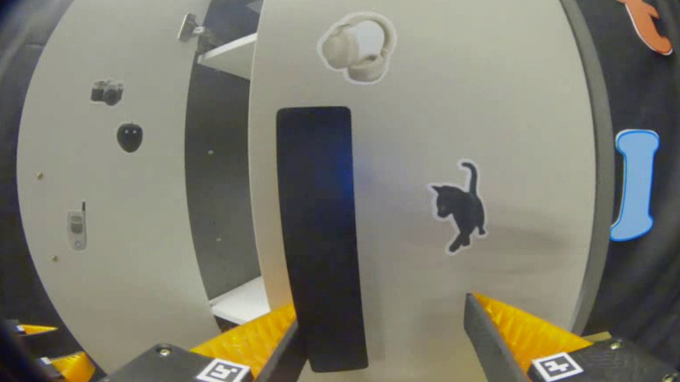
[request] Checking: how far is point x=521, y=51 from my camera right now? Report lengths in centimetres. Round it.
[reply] Its depth is about 13 cm.
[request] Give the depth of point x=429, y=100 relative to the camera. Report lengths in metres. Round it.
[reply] About 0.13 m from the camera.
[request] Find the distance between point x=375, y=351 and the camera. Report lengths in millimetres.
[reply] Roughly 147 mm from the viewpoint.
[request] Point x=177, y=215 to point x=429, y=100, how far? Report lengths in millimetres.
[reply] Around 364 mm.
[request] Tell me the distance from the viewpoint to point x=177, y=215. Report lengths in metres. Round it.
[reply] It's about 0.35 m away.
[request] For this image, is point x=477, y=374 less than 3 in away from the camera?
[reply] no
